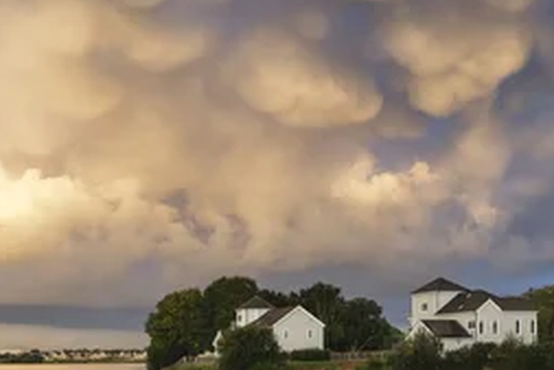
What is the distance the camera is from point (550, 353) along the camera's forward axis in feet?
253

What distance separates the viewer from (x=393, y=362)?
7482 centimetres

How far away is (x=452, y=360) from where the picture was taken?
255 feet

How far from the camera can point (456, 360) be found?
78.1 m
